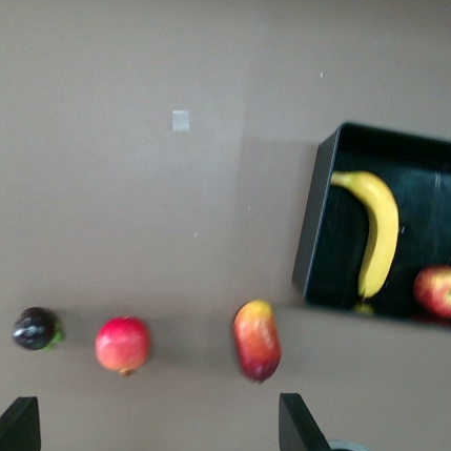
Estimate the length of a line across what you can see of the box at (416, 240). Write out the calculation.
Actual size ≈ 26.1 cm
Opposite edges: (404, 317), (433, 139)
Apparent size = √((433 - 404)² + (317 - 139)²) = 180 px
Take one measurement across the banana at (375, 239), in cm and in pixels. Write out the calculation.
Actual size ≈ 16.4 cm
Opposite edges: (358, 171), (385, 280)
Apparent size = √((385 - 358)² + (280 - 171)²) = 112 px
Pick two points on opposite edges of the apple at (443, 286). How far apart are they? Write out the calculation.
Actual size ≈ 7.5 cm
Opposite edges: (443, 265), (443, 316)
Apparent size = 316 - 265 = 51 px
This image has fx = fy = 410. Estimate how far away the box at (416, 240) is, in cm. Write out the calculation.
Distance = focal length × actual size / apparent size = 410 × 26.1 / 180 = 59.5 cm
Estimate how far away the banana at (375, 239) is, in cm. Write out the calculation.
Distance = focal length × actual size / apparent size = 410 × 16.4 / 112 = 60.0 cm
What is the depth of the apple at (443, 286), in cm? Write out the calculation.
Distance = focal length × actual size / apparent size = 410 × 7.5 / 51 = 60.3 cm
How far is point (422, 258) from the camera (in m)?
0.626
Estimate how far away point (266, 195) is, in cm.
61.1
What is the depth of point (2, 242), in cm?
61.4
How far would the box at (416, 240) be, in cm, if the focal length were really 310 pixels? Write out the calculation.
Distance = focal length × actual size / apparent size = 310 × 26.1 / 180 = 45.0 cm
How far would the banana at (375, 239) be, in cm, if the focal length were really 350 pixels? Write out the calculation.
Distance = focal length × actual size / apparent size = 350 × 16.4 / 112 = 51.2 cm
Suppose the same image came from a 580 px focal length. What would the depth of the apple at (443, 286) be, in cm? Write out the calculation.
Distance = focal length × actual size / apparent size = 580 × 7.5 / 51 = 85.3 cm
